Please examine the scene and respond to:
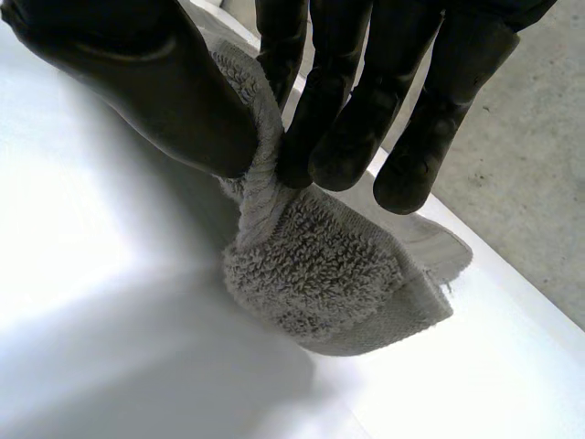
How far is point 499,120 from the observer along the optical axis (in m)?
0.599

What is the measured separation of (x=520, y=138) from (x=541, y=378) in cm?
40.4

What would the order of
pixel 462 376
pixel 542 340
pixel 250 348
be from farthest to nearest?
pixel 542 340
pixel 462 376
pixel 250 348

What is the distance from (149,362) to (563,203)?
64.1 cm

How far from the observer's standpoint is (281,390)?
0.550 ft

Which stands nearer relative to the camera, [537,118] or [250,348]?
[250,348]

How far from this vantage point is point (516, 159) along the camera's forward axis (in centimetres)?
58.9

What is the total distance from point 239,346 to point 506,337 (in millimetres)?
304

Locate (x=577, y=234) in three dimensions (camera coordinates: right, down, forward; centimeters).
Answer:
(44.4, 2.8, 55.0)

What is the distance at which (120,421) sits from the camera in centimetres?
12.8

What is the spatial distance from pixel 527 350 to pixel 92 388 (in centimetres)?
39.2

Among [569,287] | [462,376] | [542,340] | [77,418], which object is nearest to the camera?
[77,418]

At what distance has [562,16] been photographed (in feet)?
1.769

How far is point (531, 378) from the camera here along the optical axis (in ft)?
1.032

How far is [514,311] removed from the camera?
42.9cm

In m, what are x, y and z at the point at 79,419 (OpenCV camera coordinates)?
(-0.073, 0.070, 0.124)

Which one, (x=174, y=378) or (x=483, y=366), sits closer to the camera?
(x=174, y=378)

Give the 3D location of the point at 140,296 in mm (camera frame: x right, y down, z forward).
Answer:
(-69, 37, 167)

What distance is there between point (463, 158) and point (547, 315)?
0.282 m

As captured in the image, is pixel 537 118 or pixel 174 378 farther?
pixel 537 118

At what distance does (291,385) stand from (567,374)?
1.180ft

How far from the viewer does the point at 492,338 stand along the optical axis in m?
0.333

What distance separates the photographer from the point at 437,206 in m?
0.633
